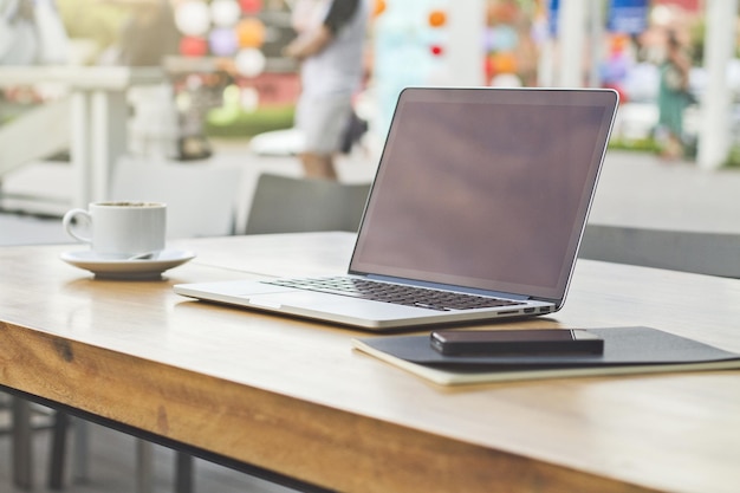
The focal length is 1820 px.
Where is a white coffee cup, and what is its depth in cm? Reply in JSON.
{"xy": [119, 227], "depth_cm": 179.3}
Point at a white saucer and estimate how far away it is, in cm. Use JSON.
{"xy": [128, 265], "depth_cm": 172.1}
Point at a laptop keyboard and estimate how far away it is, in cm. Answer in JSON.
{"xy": [394, 293], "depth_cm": 158.2}
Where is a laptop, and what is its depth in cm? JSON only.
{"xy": [461, 212], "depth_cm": 164.2}
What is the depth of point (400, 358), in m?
1.301
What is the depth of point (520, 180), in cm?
160.7
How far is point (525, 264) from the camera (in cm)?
156.6
